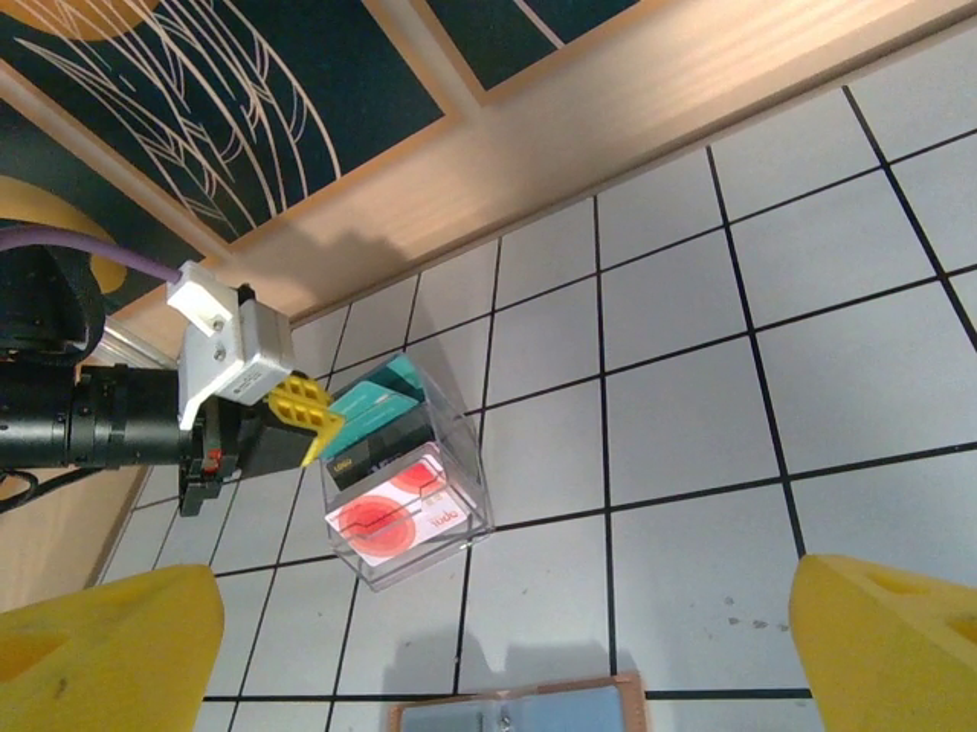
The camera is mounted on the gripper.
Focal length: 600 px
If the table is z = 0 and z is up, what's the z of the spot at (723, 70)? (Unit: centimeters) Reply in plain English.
It's 3.2 cm up.
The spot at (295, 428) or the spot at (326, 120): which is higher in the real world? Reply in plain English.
It's the spot at (326, 120).
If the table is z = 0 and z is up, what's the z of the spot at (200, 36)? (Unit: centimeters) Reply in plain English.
Its height is 27.4 cm.
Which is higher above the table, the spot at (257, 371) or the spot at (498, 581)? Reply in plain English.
The spot at (257, 371) is higher.
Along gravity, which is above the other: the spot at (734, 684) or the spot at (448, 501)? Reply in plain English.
It's the spot at (448, 501).
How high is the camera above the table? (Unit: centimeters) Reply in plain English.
It's 31.6 cm up.
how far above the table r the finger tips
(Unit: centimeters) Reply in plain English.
I'd estimate 23.6 cm.
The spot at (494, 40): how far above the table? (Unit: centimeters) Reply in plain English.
It's 14.5 cm up.
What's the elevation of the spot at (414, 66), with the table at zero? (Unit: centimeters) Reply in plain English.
Its height is 16.1 cm.
